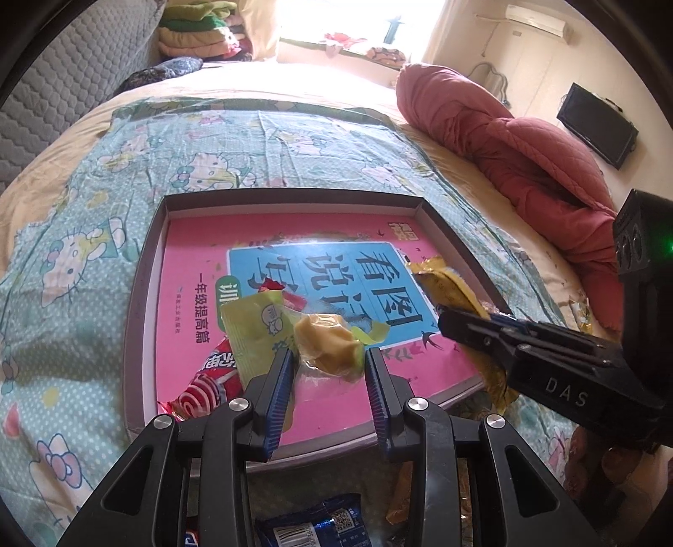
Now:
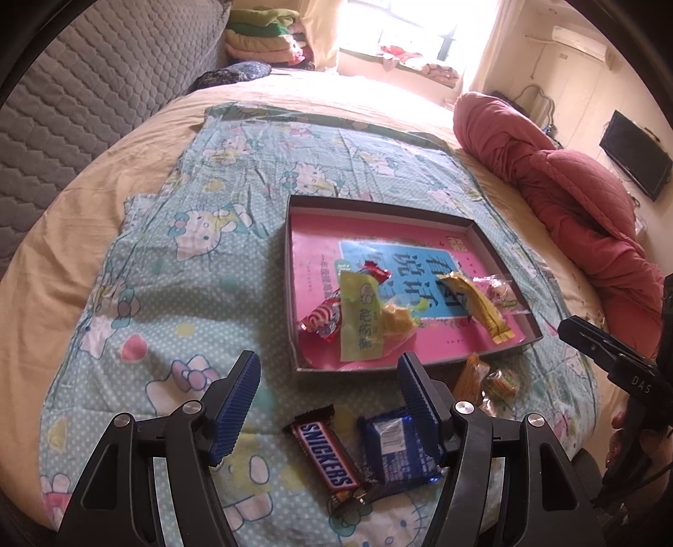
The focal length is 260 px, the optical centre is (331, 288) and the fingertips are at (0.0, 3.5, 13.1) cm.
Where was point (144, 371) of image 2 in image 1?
[24, 450]
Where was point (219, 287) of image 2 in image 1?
[76, 338]
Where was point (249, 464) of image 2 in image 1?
out of view
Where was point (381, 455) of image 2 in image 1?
out of view
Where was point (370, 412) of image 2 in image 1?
[272, 510]
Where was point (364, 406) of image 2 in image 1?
[262, 503]
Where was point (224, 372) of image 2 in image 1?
[81, 458]
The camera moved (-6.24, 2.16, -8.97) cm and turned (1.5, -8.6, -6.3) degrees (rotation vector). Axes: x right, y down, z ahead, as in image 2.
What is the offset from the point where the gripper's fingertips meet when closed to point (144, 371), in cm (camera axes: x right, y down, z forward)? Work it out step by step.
Match in image 1: (24, 450)
Lens distortion: too large to triangulate
Depth by eye ≈ 16.1 cm
Right of the camera ≈ -14.9 cm
Down from the camera ≈ 6.6 cm
From the fingertips = (right, down, depth) − fingertips = (-14.9, 6.6, 16.1) − (0.0, 3.5, 13.1) = (-14.9, 3.1, 3.0) cm
Between the fingers? no
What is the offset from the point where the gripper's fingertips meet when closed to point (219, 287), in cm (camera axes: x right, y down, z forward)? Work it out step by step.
Match in image 1: (76, 338)
Lens distortion: too large to triangulate
Depth by eye ≈ 23.4 cm
Right of the camera ≈ -10.7 cm
Down from the camera ≈ -0.1 cm
From the fingertips = (right, down, depth) − fingertips = (-10.7, -0.1, 23.4) − (0.0, 3.5, 13.1) = (-10.7, -3.6, 10.3) cm
Between the fingers? no
